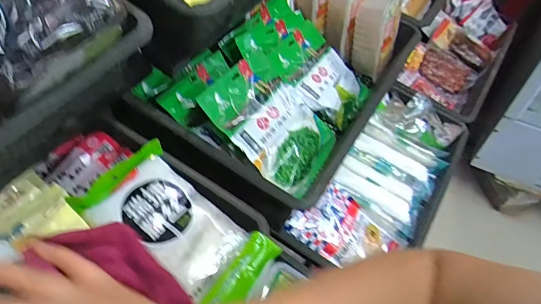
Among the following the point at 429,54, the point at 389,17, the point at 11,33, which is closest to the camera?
the point at 11,33

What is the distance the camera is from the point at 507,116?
150.1 centimetres

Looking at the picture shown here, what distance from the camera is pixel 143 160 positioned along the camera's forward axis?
1.820ft

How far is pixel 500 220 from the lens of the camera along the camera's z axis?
5.696ft

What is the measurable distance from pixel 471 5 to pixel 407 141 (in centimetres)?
64.3

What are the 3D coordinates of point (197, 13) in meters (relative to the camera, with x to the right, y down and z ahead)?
(-0.092, -0.172, 0.487)

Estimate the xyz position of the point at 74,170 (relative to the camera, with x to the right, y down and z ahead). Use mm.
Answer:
(-310, 29, 603)

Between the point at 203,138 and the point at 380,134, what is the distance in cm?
54.2

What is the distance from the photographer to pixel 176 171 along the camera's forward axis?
0.579 meters

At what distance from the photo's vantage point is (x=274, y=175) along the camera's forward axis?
2.101 ft

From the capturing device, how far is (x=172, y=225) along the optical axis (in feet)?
1.651

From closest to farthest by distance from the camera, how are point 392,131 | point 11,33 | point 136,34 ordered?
point 11,33
point 136,34
point 392,131

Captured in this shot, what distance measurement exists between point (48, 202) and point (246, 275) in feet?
0.926

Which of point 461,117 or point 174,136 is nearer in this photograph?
point 174,136

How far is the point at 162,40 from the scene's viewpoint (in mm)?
509

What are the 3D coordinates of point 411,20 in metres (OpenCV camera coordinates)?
(0.322, -0.302, 0.928)

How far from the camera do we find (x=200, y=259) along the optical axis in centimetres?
49.2

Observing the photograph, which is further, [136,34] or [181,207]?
[181,207]

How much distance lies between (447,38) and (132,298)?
51.42 inches

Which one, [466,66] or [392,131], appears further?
[466,66]

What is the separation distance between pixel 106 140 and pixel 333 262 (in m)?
0.508

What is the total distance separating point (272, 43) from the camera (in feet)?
2.708

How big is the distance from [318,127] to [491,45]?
92.4 centimetres
